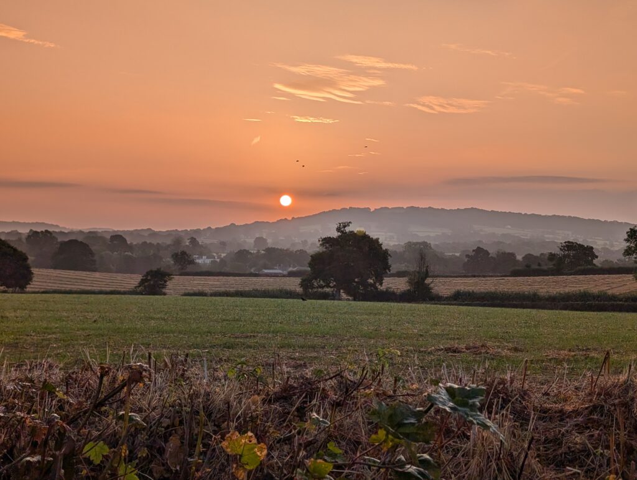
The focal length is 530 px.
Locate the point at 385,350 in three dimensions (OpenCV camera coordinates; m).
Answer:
(0.51, 0.82, 3.96)

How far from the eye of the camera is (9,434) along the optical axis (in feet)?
8.94

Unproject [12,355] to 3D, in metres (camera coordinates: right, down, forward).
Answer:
(-9.70, 3.64, 16.77)

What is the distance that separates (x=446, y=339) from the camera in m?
24.7

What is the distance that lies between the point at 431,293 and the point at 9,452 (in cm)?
6233

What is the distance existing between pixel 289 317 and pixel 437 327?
31.3 ft

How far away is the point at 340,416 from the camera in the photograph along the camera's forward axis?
3221 mm

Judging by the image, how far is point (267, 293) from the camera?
63.4m

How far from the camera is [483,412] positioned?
11.6ft

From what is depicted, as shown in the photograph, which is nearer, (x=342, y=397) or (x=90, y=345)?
(x=342, y=397)

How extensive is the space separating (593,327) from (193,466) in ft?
112

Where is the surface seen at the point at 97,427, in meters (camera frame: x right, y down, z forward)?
(-1.28, 1.08, 3.07)

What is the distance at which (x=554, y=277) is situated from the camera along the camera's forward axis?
7269 centimetres

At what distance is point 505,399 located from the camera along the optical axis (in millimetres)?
3816

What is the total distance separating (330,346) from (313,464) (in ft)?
64.4

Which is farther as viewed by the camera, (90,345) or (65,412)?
(90,345)

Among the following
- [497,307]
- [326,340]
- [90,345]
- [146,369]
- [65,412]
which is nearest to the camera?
[146,369]

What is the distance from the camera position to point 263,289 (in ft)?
214

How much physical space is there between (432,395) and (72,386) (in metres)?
2.90

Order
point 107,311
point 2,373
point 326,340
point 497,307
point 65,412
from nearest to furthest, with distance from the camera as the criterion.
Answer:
point 65,412
point 2,373
point 326,340
point 107,311
point 497,307

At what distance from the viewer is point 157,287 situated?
67688 millimetres

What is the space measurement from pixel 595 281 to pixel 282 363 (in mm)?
70933

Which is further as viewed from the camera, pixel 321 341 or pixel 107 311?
pixel 107 311
